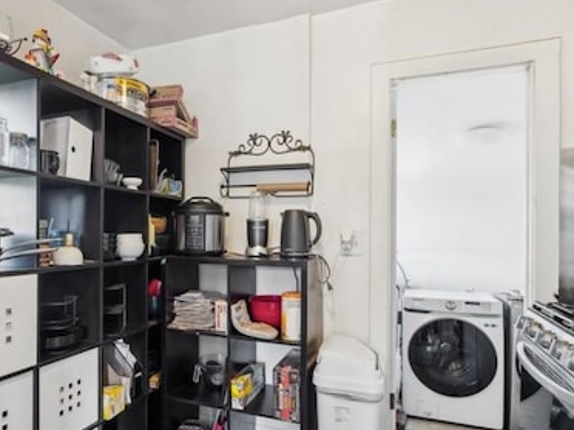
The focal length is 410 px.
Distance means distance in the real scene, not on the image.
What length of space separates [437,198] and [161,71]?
2.47 m

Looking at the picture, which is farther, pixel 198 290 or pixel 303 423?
pixel 198 290

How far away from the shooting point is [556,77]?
222 cm

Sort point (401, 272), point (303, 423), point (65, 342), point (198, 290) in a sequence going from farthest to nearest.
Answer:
point (401, 272) → point (198, 290) → point (303, 423) → point (65, 342)

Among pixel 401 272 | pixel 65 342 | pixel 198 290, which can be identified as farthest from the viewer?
pixel 401 272

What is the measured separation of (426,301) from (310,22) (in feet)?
6.56

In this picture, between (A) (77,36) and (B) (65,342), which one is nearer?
(B) (65,342)

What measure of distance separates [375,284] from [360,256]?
0.17 meters

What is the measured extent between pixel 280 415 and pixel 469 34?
2140mm

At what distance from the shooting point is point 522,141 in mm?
3705

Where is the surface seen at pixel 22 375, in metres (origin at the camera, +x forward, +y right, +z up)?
(1.36, -1.00, -0.60)

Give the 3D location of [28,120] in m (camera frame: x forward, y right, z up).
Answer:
(1.50, -1.02, 0.37)

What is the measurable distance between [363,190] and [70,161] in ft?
4.99

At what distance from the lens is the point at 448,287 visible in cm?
369

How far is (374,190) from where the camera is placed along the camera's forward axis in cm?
236

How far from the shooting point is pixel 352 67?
8.06ft

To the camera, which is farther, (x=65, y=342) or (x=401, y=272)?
(x=401, y=272)

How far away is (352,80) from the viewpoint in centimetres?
245

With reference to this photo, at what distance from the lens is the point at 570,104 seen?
2218mm

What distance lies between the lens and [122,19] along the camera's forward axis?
2.37 m

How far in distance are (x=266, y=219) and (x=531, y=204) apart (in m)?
1.28

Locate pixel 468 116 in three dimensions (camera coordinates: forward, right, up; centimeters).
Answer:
(349, 133, 73)

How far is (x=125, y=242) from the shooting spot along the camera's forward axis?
1.97 metres
